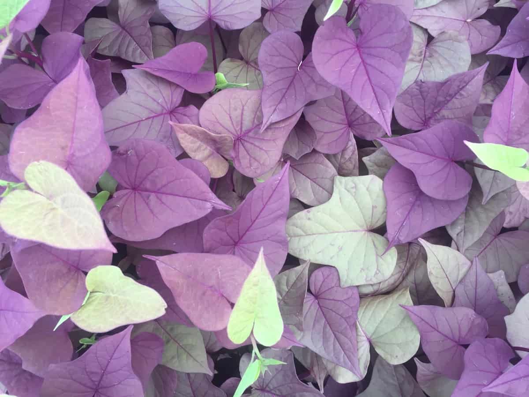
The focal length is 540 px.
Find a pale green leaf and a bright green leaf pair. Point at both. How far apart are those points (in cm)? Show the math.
Pale green leaf: pixel (346, 232), depth ≈ 45.8 cm
Bright green leaf pair: pixel (257, 308), depth ≈ 33.2 cm
Offset across the image ≈ 8.4 cm
Depth offset = 45.8 − 33.2 = 12.6 cm
Straight-line distance = √(offset across the image² + depth offset²) = √(8.4² + 12.6²) = 15.1 cm
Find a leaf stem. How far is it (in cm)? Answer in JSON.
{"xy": [212, 45], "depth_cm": 46.6}
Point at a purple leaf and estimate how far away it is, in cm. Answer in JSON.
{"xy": [65, 132], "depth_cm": 34.7}
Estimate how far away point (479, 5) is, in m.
0.501
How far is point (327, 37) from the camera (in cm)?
41.1
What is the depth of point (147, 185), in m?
0.394
